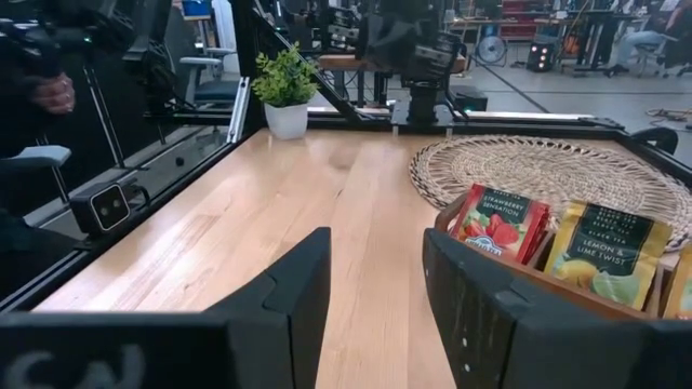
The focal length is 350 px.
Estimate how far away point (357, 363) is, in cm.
25.4
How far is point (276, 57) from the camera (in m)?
0.710
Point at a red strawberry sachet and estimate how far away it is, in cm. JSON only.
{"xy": [503, 219], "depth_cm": 31.4}
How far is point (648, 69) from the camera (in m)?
4.264
